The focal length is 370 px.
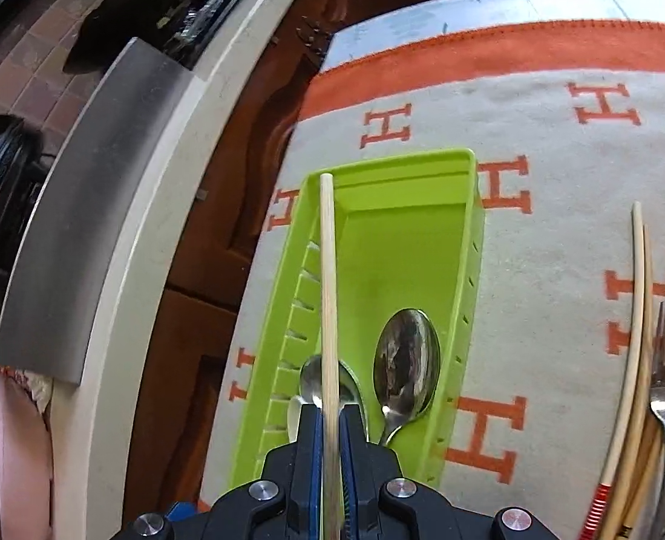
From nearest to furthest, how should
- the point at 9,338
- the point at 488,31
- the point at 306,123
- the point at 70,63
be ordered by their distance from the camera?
the point at 9,338 → the point at 488,31 → the point at 306,123 → the point at 70,63

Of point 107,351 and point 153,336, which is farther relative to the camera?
point 153,336

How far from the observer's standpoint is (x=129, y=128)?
0.314 m

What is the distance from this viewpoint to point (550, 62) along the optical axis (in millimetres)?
222

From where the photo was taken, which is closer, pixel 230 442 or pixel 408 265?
pixel 408 265

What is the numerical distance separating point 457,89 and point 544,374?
225 millimetres

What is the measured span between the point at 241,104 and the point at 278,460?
0.385 meters

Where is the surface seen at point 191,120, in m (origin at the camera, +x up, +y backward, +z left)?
(0.144, -0.310, 0.129)

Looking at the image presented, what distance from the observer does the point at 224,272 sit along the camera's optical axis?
371 mm

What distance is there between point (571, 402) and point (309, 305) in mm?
172

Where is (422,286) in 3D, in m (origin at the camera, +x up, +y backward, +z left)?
(-0.010, -0.221, -0.055)

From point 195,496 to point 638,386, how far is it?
40.4cm

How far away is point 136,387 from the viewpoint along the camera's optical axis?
26.4 centimetres

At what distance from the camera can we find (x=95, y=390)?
241mm

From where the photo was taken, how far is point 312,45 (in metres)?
0.470

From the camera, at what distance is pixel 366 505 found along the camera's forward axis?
66mm

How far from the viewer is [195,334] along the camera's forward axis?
0.339m
